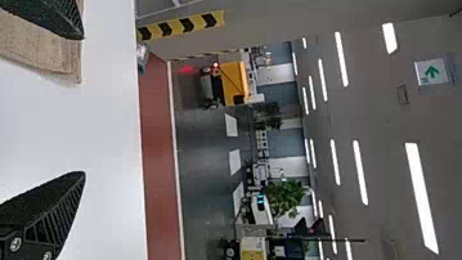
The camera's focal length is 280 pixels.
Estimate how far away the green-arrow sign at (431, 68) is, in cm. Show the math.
True size ≈ 23.6 cm
Opposite edges: (430, 59), (434, 84)
Size in the image = √((434 - 430)² + (84 - 59)²) = 25 px
Depth = focal length · true size / size in the image = 280 · 23.6 / 25 = 264.3 cm
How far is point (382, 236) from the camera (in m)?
4.781
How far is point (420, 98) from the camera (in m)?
3.104
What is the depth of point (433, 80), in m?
2.513
